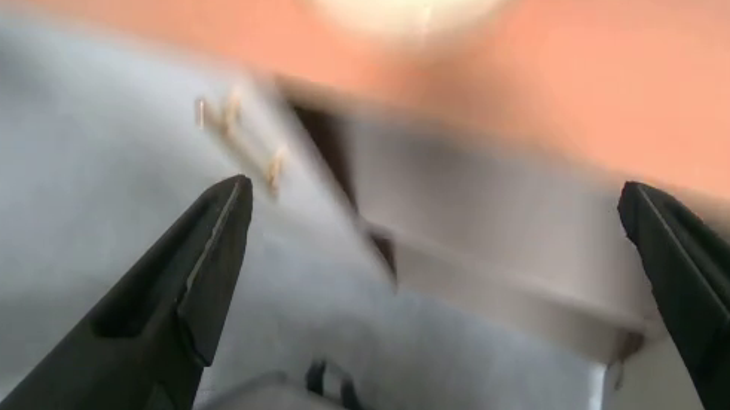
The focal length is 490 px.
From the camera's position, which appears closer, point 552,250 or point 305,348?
point 552,250

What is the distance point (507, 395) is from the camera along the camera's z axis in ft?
2.824

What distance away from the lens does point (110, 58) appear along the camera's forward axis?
418mm

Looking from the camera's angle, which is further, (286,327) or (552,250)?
(286,327)

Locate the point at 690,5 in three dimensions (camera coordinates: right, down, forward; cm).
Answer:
(17.6, -10.8, 24.9)

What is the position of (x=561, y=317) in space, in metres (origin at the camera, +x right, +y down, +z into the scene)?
(0.322, 0.184, 0.776)

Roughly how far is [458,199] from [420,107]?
38.1 cm

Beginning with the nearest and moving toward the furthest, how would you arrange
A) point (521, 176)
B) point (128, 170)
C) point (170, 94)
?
point (170, 94) → point (521, 176) → point (128, 170)

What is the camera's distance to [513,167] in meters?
0.619

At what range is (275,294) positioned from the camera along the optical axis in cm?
106.7

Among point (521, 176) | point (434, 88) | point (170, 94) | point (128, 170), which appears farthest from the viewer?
point (128, 170)

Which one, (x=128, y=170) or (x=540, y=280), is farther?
(x=128, y=170)

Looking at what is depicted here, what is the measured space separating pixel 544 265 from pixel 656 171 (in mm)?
363

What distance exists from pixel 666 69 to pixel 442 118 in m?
0.115

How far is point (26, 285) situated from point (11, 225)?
4.18 inches

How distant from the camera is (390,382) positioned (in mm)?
927

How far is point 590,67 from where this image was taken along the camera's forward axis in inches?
9.46

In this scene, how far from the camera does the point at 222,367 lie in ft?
3.396

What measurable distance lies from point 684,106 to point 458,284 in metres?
0.652

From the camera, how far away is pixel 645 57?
237 mm

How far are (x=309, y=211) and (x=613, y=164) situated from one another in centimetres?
45.8

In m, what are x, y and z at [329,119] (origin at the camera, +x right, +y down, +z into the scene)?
(-0.050, -0.124, 0.711)

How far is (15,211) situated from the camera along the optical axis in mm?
702
